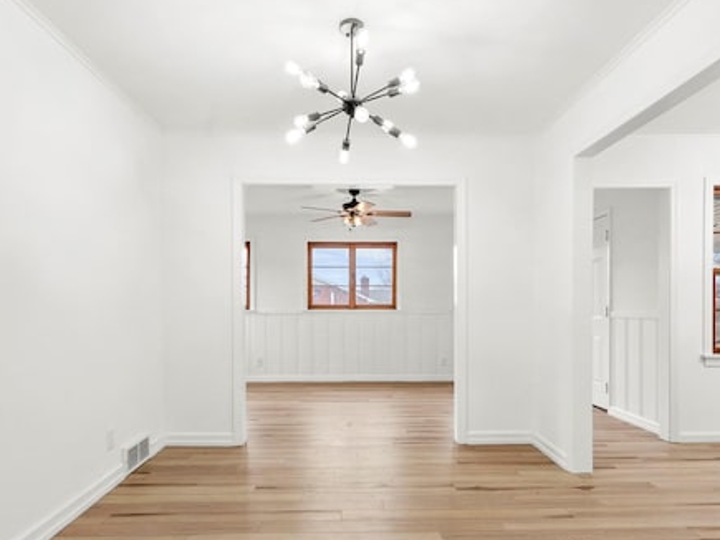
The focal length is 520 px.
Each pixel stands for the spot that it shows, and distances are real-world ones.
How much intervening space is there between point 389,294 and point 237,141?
433 centimetres

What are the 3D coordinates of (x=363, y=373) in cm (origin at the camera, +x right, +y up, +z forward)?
(5, -154, 759)

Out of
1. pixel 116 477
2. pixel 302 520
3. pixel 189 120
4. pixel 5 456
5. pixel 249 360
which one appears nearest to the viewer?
pixel 5 456

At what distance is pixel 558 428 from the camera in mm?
3728

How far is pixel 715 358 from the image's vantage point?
172 inches

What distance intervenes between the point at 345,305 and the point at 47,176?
5690 mm

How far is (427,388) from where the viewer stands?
277 inches

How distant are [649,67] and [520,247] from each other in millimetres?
1821

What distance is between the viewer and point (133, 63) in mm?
3037

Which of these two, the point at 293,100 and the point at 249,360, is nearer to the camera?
the point at 293,100

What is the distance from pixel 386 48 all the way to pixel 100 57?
5.26 ft

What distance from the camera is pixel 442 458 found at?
3.84 m

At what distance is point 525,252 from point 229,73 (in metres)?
2.65

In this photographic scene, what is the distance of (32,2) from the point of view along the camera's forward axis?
7.91 ft

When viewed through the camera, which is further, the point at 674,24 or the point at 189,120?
the point at 189,120

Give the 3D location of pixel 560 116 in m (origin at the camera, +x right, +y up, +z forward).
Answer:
(1.46, 1.11, 3.85)

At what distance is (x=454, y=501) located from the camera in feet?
9.74

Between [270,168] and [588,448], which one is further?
[270,168]

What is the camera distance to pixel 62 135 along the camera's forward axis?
2.71 m

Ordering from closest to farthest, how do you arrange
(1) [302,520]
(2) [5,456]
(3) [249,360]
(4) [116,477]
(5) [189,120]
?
1. (2) [5,456]
2. (1) [302,520]
3. (4) [116,477]
4. (5) [189,120]
5. (3) [249,360]

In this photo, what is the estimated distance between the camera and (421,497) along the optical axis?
302 centimetres

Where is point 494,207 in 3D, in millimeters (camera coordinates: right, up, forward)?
(1105, 507, 4309)

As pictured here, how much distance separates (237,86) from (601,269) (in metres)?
4.37
